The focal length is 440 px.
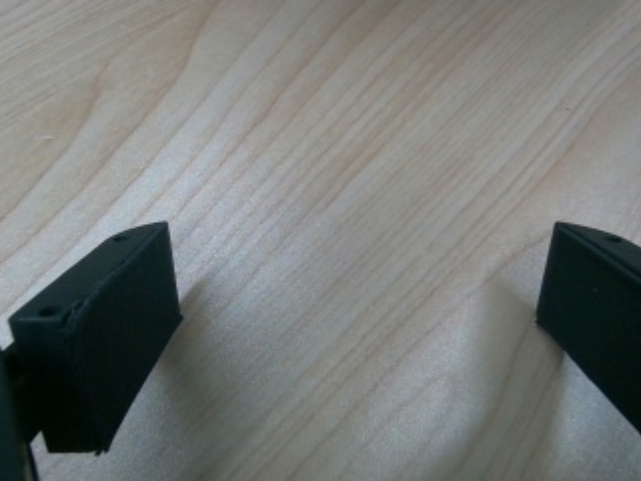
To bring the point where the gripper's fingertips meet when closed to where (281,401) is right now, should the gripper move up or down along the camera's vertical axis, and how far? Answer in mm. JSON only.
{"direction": "down", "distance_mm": 30}

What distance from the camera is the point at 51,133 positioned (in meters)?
0.130

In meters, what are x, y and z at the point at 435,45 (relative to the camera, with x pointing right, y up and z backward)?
(0.038, 0.065, -0.143)

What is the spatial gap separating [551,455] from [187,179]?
114 millimetres

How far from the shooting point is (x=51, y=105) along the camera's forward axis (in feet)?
0.441

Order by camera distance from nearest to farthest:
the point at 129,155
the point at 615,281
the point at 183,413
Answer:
the point at 615,281
the point at 183,413
the point at 129,155

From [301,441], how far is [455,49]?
0.127m

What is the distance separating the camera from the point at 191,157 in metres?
0.126

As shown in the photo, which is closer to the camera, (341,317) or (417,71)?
(341,317)

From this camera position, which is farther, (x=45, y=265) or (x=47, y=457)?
(x=45, y=265)

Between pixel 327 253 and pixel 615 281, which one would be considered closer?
pixel 615 281

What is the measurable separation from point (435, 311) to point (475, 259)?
1.8cm

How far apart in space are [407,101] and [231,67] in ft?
0.188

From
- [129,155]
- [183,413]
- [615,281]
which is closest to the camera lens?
[615,281]

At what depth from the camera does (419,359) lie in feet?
0.340

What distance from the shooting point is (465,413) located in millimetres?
99

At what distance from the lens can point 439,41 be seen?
143 millimetres

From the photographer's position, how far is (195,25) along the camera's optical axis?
0.148 meters

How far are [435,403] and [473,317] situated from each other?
0.023 metres

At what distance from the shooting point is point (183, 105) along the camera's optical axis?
0.134m

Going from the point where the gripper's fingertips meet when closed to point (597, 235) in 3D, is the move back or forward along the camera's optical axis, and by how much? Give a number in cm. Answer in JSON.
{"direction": "back", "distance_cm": 2.9}

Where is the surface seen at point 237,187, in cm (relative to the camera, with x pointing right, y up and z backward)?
(-2.3, 1.5, -12.2)

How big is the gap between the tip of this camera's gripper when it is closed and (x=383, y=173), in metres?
0.030

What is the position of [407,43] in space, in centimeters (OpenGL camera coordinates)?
(2.9, 6.5, -14.3)

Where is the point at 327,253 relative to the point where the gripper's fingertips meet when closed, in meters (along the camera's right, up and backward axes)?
(-0.008, 0.004, -0.001)

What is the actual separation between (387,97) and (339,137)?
0.070ft

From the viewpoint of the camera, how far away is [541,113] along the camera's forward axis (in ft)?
0.426
